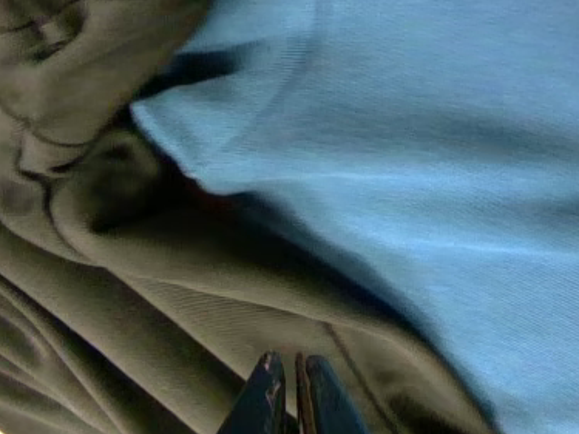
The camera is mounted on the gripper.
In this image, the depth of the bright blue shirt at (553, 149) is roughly 13 centimetres.
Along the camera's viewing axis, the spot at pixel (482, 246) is 15 centimetres out.
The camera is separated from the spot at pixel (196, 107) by 15 centimetres.
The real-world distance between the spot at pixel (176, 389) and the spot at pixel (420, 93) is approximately 16 centimetres.
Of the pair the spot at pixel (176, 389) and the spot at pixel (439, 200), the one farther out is the spot at pixel (176, 389).
